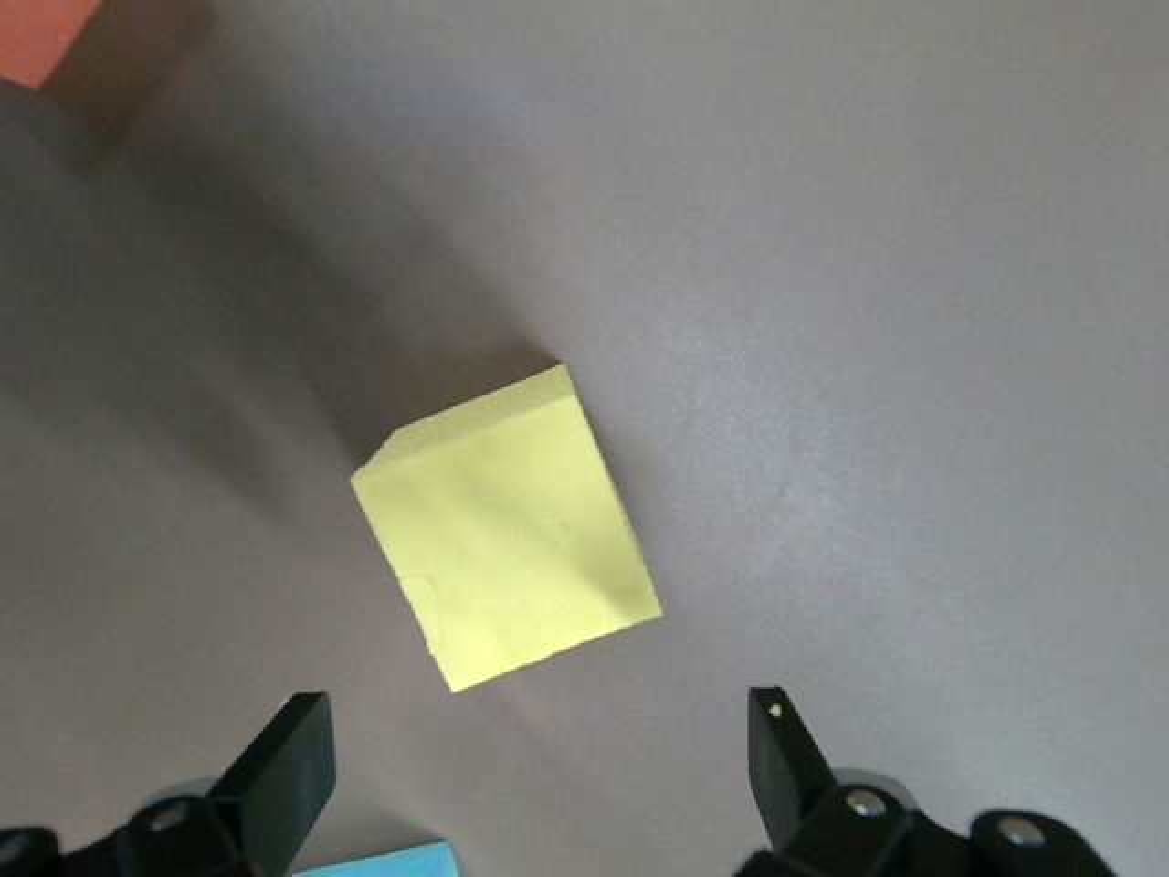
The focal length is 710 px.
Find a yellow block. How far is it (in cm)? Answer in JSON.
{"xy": [488, 501], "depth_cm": 17.7}
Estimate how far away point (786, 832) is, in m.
0.118
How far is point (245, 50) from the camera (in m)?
0.200
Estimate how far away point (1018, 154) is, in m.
0.219
